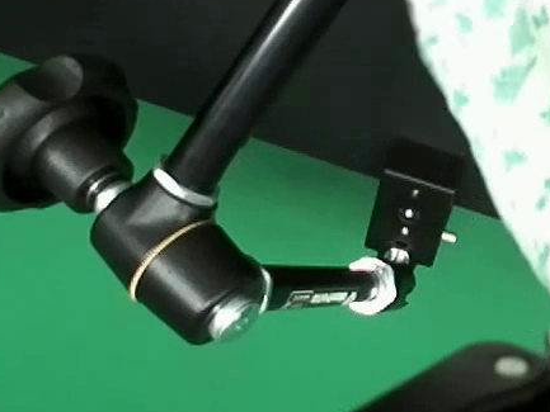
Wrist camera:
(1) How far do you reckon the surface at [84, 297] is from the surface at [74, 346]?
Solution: 4.2 cm
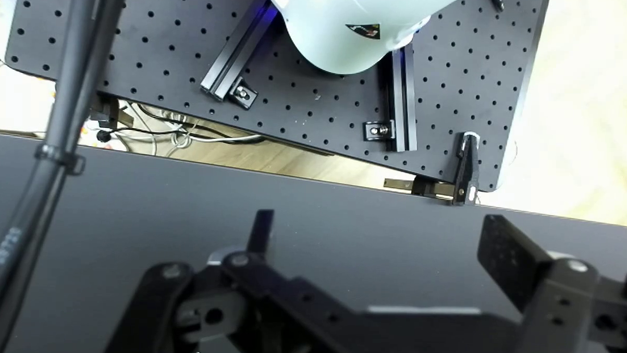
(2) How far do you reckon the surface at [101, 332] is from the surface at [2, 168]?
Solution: 22.1 cm
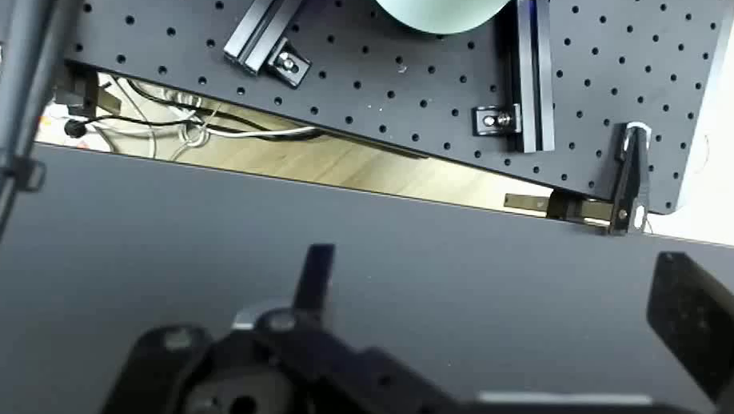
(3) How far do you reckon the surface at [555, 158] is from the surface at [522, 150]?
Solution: 4.2 cm
